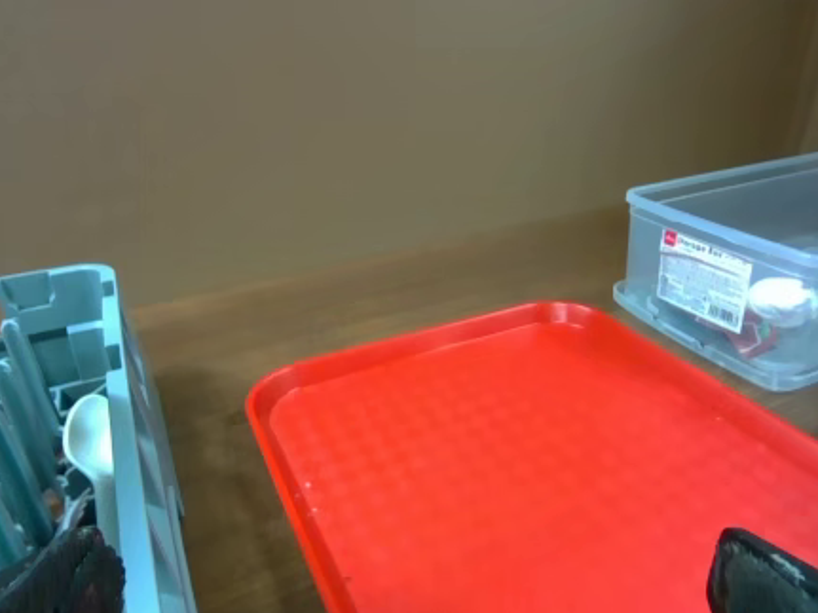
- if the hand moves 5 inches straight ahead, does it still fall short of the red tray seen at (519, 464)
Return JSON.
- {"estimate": true}
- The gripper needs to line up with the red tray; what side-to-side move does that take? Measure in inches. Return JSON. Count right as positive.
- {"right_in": 2.4}
